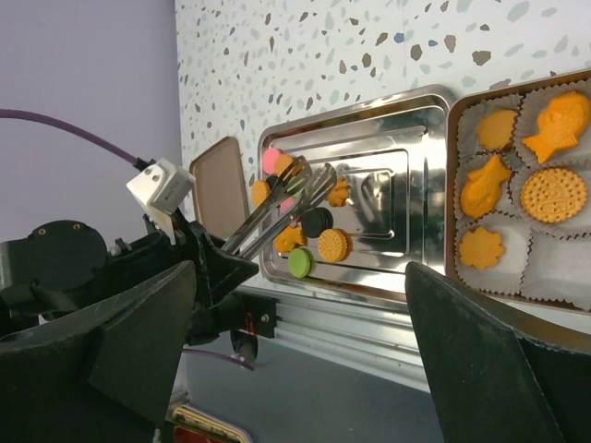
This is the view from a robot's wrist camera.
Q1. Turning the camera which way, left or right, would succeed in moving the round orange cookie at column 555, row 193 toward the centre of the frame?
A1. right

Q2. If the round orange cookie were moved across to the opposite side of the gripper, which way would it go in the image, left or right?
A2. left

